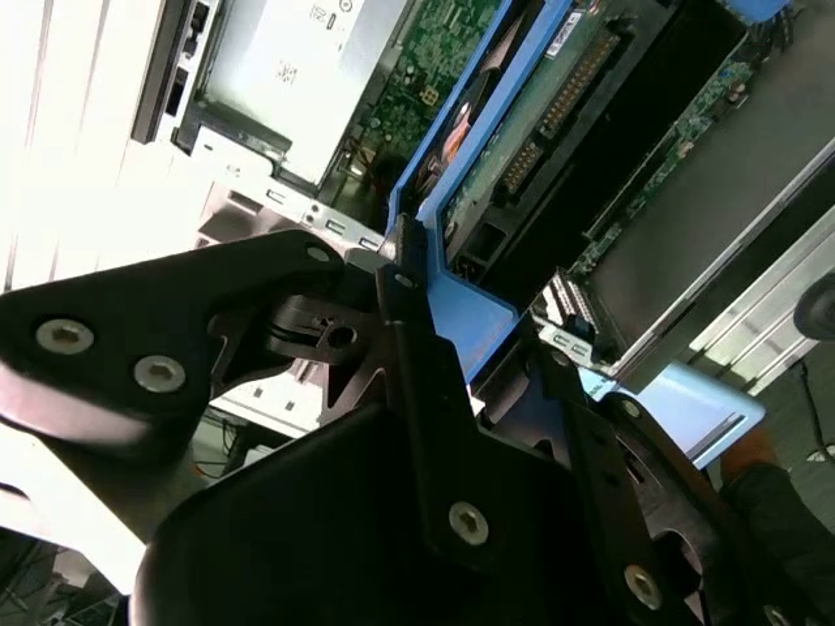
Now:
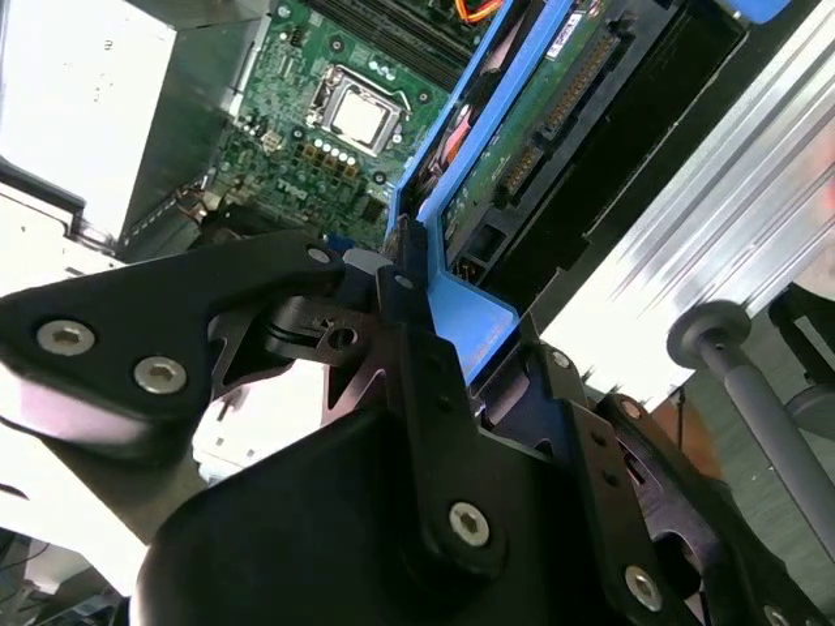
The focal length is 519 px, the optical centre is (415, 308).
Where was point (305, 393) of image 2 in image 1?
hidden
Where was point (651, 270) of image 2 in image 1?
hidden
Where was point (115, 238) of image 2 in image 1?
[316, 180]
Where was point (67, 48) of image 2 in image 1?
out of view
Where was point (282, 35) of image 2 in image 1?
out of view
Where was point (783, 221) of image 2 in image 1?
out of view
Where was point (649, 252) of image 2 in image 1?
hidden
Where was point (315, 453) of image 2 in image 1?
on the gripper
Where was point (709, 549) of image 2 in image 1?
on the gripper
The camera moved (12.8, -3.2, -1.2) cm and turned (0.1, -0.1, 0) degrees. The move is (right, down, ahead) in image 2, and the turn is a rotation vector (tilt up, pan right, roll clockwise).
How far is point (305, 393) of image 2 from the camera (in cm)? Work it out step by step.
Match in image 1: hidden, so can't triangulate
Depth by eye ≈ 58.0 cm
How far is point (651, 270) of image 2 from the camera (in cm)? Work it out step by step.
Match in image 1: hidden, so can't triangulate
Depth by eye ≈ 49.5 cm
